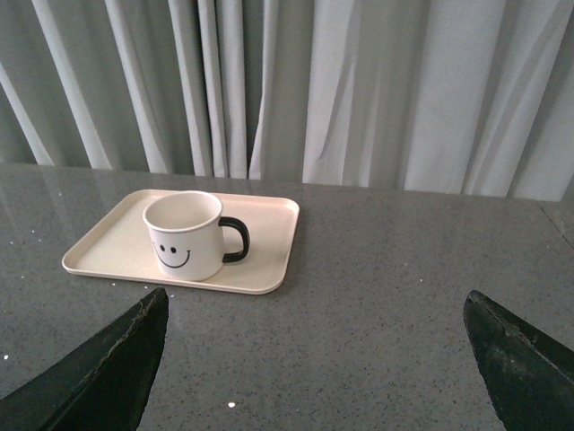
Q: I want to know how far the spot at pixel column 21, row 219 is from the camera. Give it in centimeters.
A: 58.2 cm.
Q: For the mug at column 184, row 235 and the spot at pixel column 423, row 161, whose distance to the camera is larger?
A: The spot at pixel column 423, row 161 is deeper.
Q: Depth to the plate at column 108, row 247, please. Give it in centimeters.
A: That's 51.7 cm.
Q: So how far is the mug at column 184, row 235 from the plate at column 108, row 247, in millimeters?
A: 186 mm
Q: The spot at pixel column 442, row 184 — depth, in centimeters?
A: Roughly 63.4 cm from the viewpoint.
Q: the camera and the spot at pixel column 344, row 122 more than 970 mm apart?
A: No.
